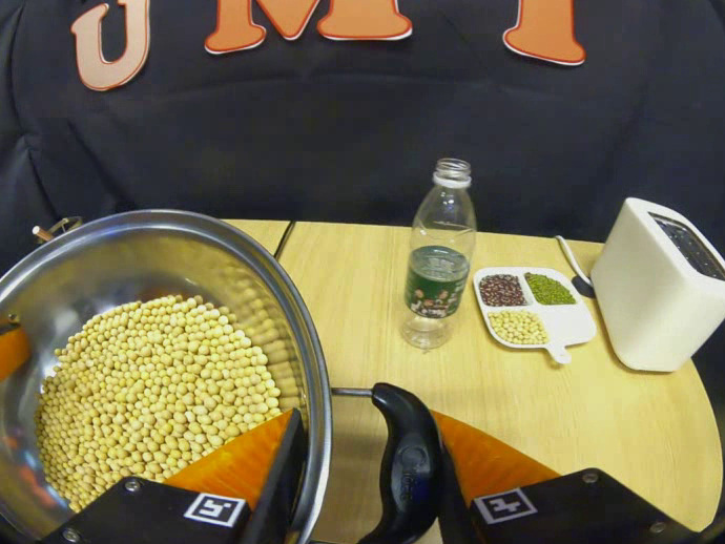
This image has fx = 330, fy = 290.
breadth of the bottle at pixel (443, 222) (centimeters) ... 5.3
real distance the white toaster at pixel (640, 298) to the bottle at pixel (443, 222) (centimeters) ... 25.1
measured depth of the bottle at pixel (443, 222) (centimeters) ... 25.9
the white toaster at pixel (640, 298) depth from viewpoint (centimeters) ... 26.5
